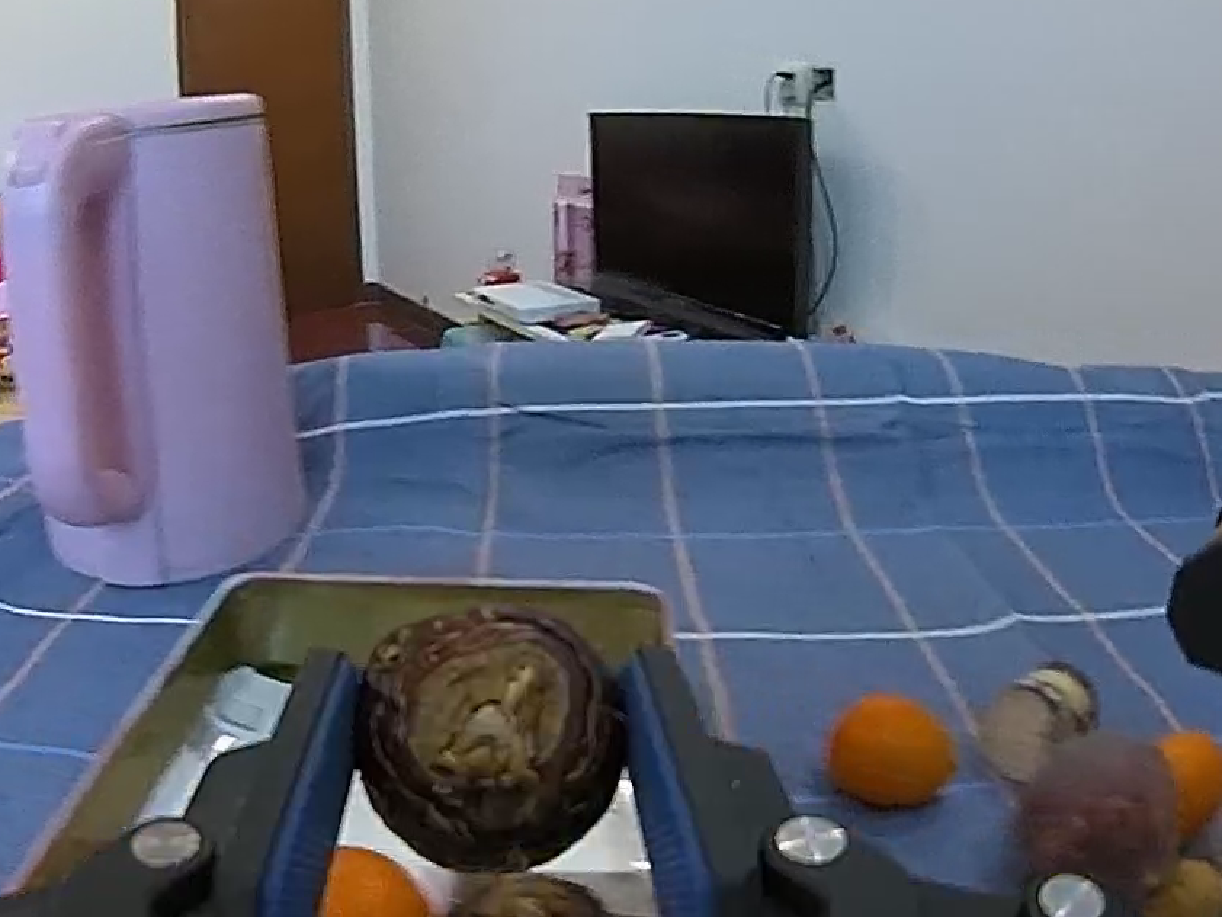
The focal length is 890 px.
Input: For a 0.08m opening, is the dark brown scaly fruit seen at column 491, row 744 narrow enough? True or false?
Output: true
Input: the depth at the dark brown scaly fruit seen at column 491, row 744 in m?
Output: 0.105m
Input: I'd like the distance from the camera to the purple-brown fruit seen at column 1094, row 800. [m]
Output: 0.177m
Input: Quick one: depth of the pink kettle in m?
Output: 0.351m
